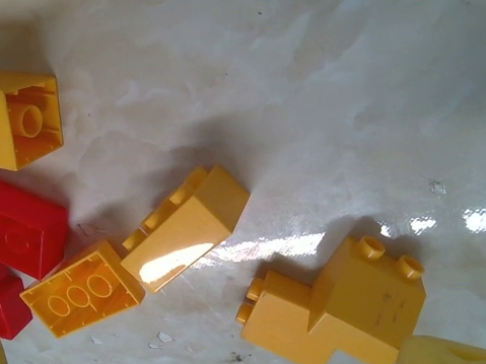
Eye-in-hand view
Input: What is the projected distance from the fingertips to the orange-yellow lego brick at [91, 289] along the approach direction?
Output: about 0.083 metres
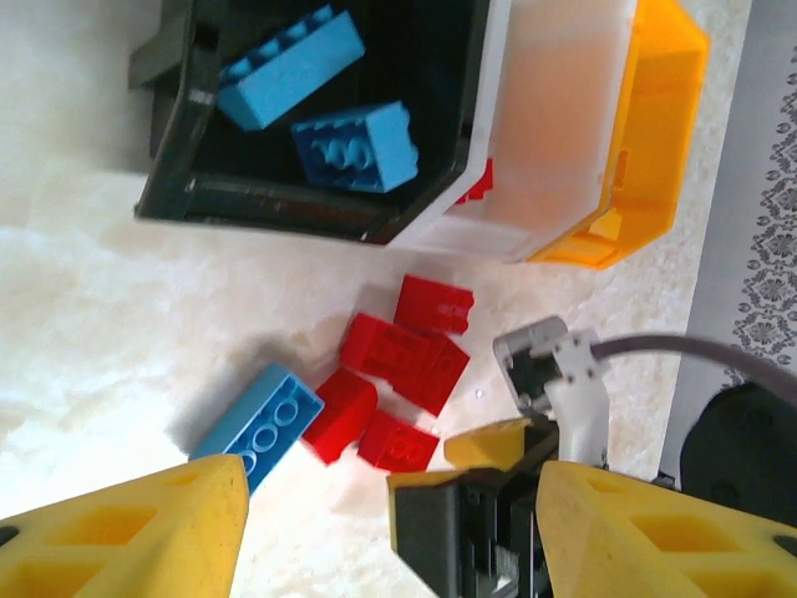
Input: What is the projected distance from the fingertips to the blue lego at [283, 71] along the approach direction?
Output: about 0.151 metres
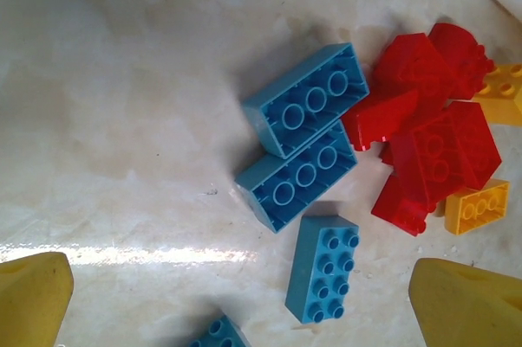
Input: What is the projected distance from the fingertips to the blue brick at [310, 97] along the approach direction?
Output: about 0.106 metres
